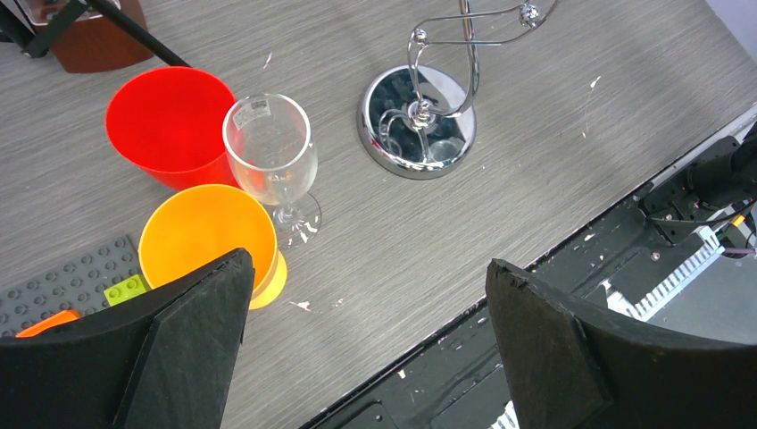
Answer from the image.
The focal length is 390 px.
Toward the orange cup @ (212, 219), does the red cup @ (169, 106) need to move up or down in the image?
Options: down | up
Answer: down
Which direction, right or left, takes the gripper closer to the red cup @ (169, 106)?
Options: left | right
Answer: left
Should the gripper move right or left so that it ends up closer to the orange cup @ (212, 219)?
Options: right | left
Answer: left
